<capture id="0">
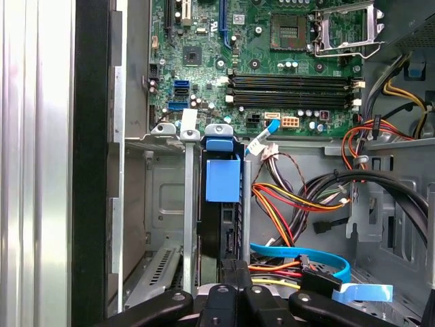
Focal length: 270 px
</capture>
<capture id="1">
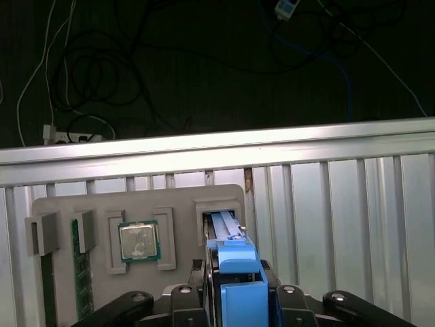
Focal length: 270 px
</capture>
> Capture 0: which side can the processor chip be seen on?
right
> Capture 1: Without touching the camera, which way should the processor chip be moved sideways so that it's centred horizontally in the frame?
right
